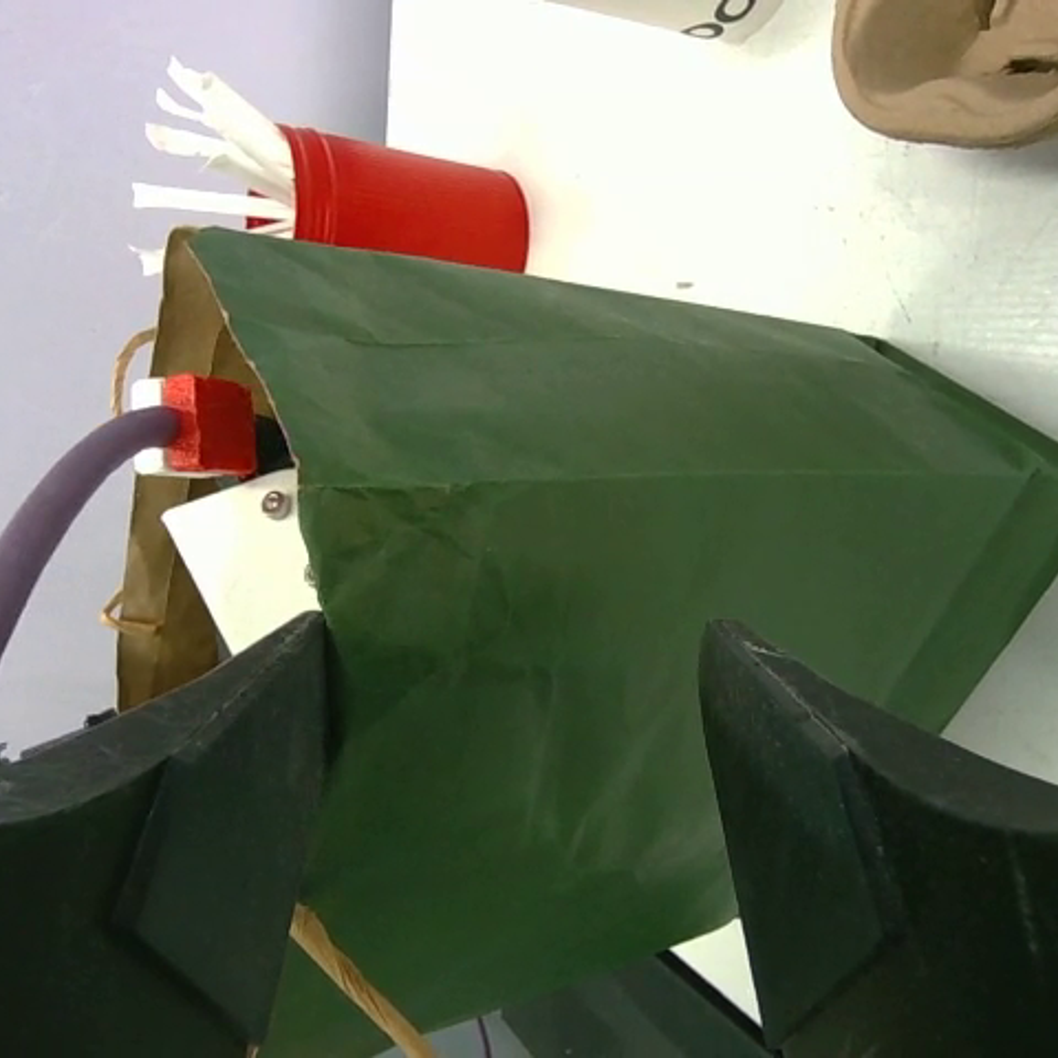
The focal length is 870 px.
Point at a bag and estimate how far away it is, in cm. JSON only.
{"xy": [554, 474], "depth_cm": 15.6}
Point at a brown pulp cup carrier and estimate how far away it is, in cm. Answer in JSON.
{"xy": [902, 45], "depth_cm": 29.1}
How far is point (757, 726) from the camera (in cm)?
11.5
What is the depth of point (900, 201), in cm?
33.7
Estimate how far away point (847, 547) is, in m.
0.22
